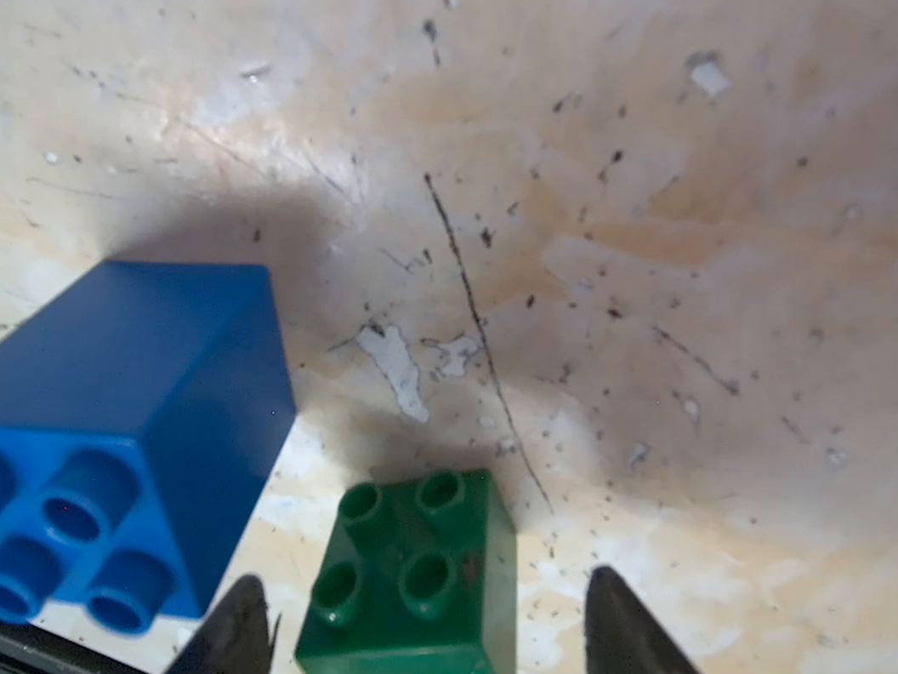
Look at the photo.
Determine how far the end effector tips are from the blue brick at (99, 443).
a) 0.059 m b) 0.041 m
a) 0.059 m
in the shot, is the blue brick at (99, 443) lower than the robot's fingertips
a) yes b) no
b) no
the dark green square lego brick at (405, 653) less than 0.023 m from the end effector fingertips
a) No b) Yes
b) Yes
